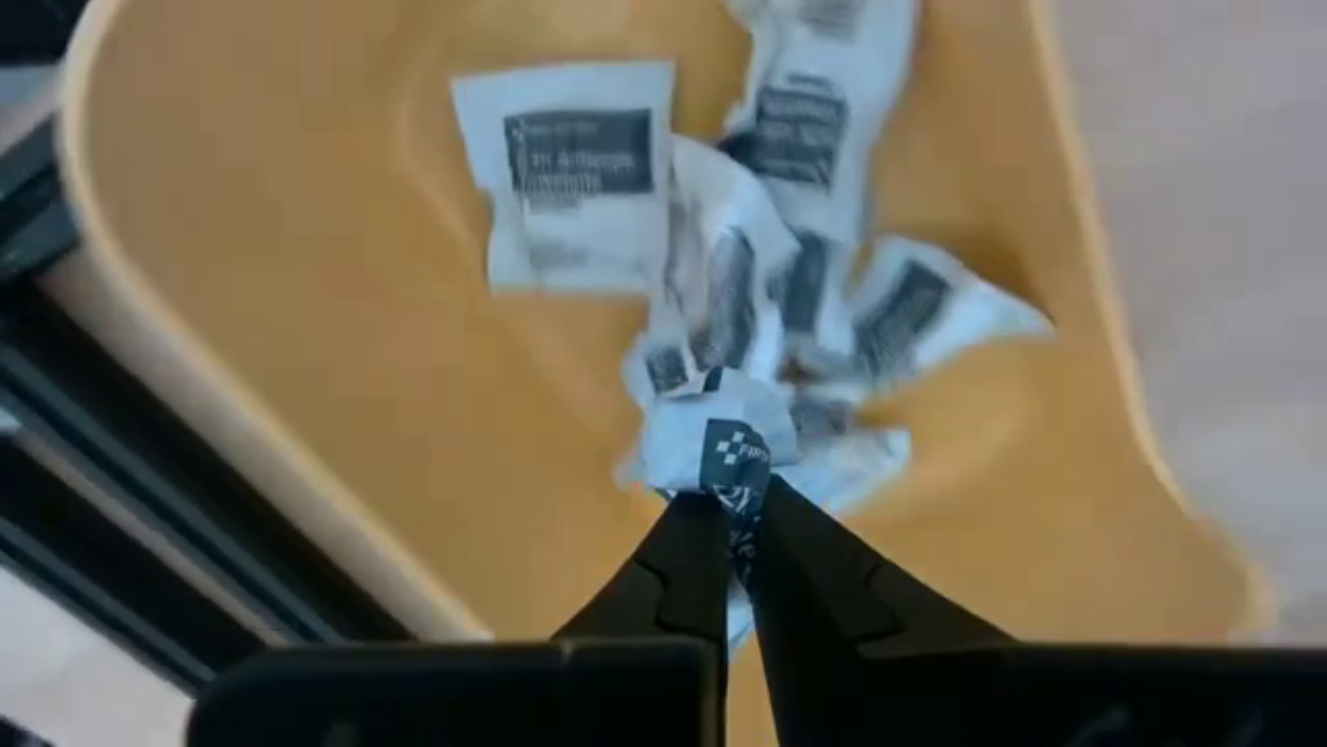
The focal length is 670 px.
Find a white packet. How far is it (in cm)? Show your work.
Location: (565, 123)
Opposite edges: (562, 65), (562, 289)
Span in the image = 289 - 65 = 224 px
Actual span: about 5.3 cm
Depth = focal length * actual span / span in the image = 670 * 5.3 / 224 = 15.9 cm
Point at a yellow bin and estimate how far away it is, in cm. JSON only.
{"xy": [411, 401], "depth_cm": 13.6}
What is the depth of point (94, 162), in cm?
9.1
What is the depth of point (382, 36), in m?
0.139
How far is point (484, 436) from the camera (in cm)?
15.3
